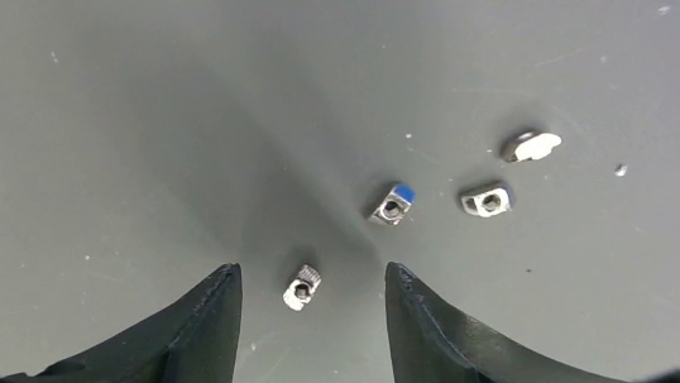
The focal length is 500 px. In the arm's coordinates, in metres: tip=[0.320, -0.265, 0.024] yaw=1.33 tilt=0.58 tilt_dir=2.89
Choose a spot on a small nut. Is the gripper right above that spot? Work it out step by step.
Small nut: pixel (300, 291)
Where the gripper would land: (312, 265)
Gap right in the image ≈ -0.004 m
Gap up in the image ≈ -0.008 m
Image right, in the arm's axes = (cos(yaw), sin(yaw)) = (cos(1.33), sin(1.33)) = (0.238, 0.971)
Image up, in the arm's axes = (-sin(yaw), cos(yaw)) = (-0.971, 0.238)
Move = gap right × image right + gap up × image up = -0.004 × (0.238, 0.971) + (-0.008) × (-0.971, 0.238) = (0.007, -0.006) m
New position = tip + move = (0.320, -0.265) + (0.007, -0.006) = (0.327, -0.271) m
Length of the move = √(0.007² + (-0.006)²) = 0.009 m
Lined up (within 0.02 m)? 0.009 < 0.02, so yes
